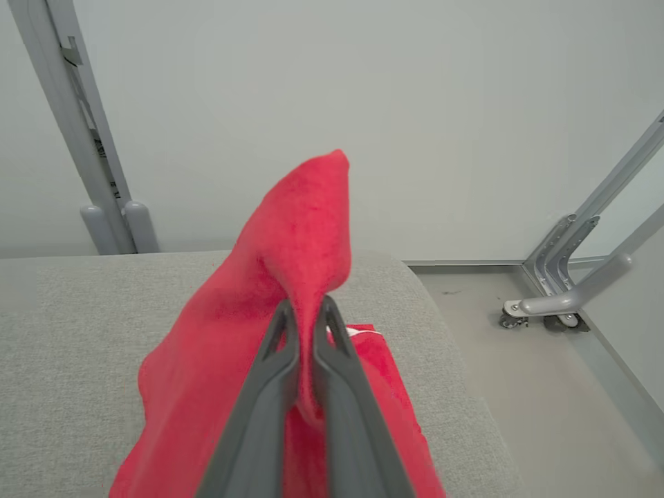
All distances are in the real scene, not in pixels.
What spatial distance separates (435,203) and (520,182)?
177 millimetres

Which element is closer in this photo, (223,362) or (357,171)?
(223,362)

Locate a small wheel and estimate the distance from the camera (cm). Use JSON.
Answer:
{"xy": [506, 321], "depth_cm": 86.1}

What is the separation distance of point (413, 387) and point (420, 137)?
0.45 metres

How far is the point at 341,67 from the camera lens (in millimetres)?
518

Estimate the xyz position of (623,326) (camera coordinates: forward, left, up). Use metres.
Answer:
(0.734, -0.606, -0.163)

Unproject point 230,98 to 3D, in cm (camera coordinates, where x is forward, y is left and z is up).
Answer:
(51.6, 15.2, 22.4)

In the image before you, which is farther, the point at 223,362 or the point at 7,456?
the point at 7,456

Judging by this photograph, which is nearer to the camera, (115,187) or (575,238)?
(115,187)

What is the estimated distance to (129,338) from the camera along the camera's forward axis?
0.931ft

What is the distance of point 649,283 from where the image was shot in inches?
27.04

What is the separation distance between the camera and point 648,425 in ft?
2.43

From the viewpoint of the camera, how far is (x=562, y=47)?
1.829 ft

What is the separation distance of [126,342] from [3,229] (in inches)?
20.47

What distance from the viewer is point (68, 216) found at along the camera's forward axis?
582 millimetres

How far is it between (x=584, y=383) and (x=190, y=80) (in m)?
1.00

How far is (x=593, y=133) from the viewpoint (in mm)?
685

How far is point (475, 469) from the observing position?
276mm
